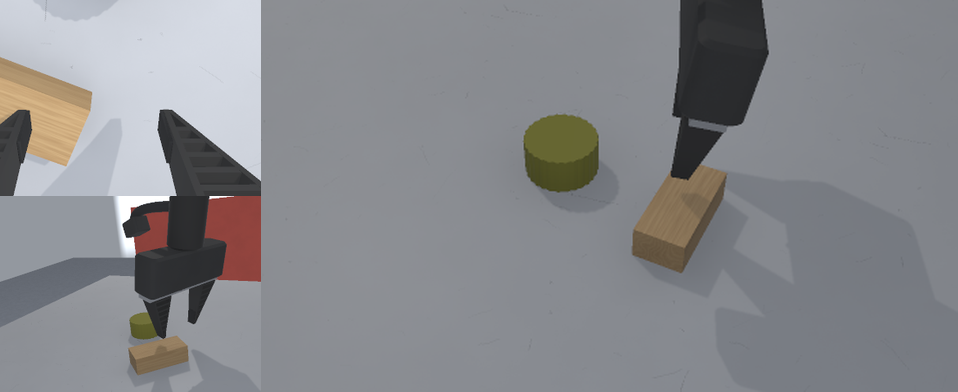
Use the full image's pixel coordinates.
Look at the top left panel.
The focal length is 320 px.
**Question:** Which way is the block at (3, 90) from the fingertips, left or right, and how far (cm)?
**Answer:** 4.4 cm left

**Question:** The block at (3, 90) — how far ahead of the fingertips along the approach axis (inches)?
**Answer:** roughly 0.5 in

